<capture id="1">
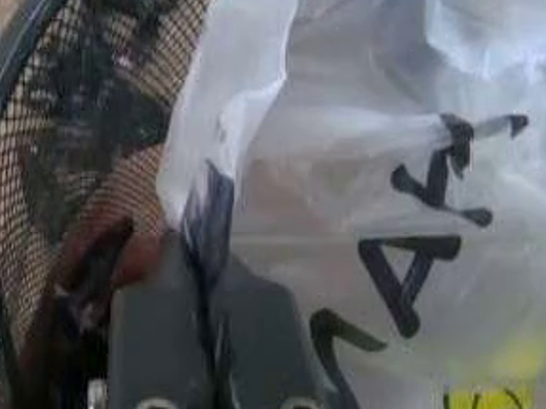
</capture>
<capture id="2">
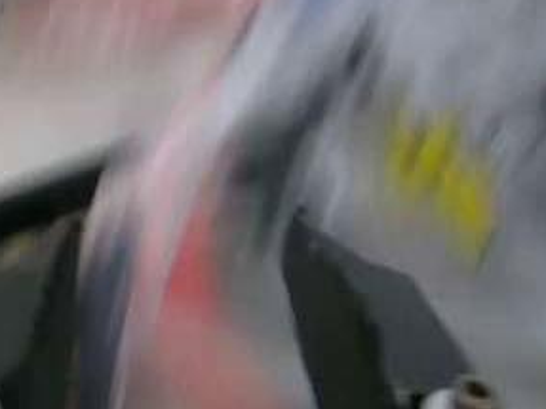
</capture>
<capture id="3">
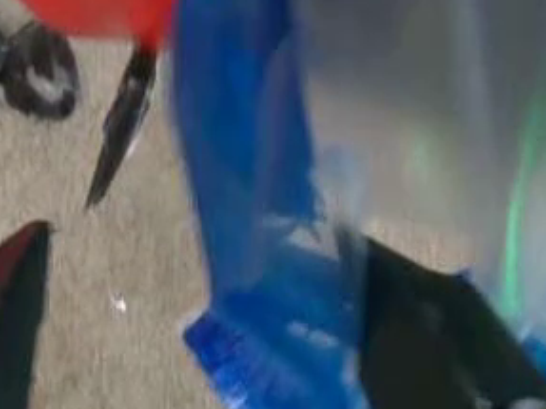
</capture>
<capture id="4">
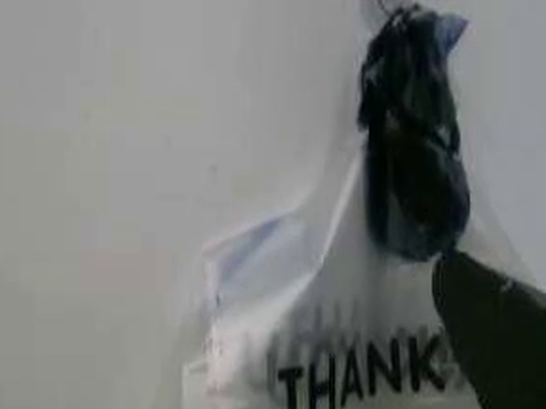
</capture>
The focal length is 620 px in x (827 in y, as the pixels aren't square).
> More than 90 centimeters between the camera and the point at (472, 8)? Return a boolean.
False
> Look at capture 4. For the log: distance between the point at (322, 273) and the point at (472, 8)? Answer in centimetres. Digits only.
19.3
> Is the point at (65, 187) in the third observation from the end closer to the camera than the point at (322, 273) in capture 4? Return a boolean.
False
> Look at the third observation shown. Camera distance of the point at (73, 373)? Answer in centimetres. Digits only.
36.3
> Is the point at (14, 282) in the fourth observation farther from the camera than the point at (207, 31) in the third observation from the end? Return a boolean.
False
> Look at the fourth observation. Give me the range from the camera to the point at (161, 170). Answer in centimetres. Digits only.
40.6
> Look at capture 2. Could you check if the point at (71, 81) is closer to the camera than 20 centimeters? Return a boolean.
False
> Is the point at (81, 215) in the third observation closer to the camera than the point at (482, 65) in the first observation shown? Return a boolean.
False
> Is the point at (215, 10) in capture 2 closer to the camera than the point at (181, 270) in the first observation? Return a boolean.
False
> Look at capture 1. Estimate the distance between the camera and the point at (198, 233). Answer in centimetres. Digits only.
12.6
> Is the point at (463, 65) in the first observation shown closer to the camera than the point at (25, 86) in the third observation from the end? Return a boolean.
True
